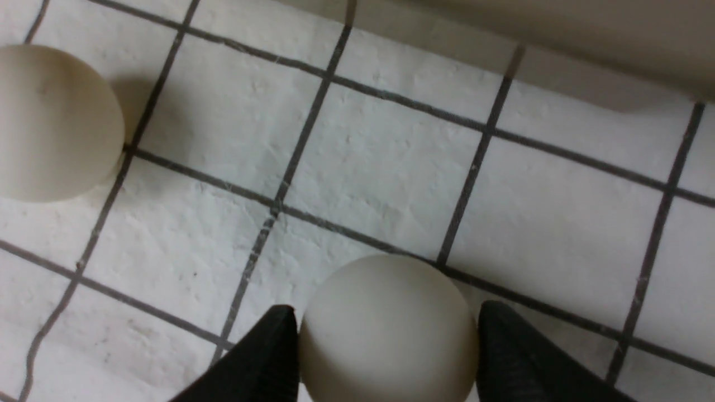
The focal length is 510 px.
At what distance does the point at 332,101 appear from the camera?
14.4 cm

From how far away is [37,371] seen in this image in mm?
142

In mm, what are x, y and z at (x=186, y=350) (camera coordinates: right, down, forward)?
(-49, 38, 138)

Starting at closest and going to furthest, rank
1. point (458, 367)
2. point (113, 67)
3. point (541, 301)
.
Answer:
1. point (458, 367)
2. point (541, 301)
3. point (113, 67)

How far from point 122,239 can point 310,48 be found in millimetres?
77

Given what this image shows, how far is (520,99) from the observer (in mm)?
138

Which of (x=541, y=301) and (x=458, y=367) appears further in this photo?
(x=541, y=301)

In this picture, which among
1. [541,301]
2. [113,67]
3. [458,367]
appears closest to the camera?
[458,367]

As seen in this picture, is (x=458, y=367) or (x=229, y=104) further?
(x=229, y=104)

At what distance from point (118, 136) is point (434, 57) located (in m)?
0.089

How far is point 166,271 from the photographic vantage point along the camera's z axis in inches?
5.59

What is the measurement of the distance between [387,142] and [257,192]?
3.9 centimetres

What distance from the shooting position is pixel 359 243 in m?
0.137

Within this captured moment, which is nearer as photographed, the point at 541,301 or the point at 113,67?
the point at 541,301

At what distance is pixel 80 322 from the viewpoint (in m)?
0.143

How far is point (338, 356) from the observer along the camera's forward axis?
0.320 feet

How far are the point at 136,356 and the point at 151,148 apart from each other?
0.059 meters

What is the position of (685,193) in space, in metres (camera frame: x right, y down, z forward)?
(0.080, -0.004, 0.129)

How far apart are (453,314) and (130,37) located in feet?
0.414

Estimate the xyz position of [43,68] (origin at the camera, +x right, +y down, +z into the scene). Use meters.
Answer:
(-0.078, -0.034, 0.122)

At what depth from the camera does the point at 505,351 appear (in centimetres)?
9.6

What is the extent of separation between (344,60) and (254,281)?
0.067 metres

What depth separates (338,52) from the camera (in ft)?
0.478
